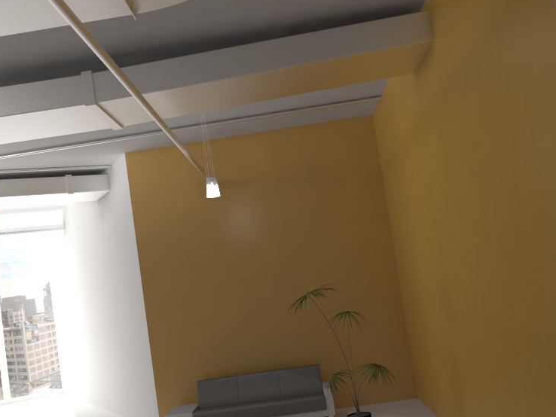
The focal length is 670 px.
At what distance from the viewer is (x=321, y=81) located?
7047 mm

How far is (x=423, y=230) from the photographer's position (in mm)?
8037

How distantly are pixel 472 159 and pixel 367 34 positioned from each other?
1655 mm

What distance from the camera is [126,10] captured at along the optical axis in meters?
4.75

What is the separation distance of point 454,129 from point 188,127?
183 inches

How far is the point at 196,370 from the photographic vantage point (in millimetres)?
10401

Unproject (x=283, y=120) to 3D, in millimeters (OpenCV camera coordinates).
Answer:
(83, -1339, 10296)

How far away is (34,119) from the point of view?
6648 millimetres

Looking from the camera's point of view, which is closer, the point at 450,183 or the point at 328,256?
the point at 450,183

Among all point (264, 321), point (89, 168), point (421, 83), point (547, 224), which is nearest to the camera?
point (547, 224)

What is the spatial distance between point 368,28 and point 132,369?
24.9 ft

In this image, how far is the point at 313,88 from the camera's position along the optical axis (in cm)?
725

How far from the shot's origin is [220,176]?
10729 millimetres

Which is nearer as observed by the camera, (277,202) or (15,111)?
(15,111)

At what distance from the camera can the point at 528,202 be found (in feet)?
14.7

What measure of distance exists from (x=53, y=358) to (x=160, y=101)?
1266 cm

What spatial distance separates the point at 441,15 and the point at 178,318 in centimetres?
642

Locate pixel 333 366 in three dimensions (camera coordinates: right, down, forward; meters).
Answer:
(0.86, 2.47, 10.35)

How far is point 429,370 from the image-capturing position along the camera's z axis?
8986mm

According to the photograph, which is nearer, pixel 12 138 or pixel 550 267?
pixel 550 267

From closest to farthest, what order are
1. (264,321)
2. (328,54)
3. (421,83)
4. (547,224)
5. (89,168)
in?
(547,224), (328,54), (421,83), (264,321), (89,168)

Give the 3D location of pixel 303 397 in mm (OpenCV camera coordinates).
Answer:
(358, 2678, 9392)

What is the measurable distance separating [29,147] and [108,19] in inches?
174
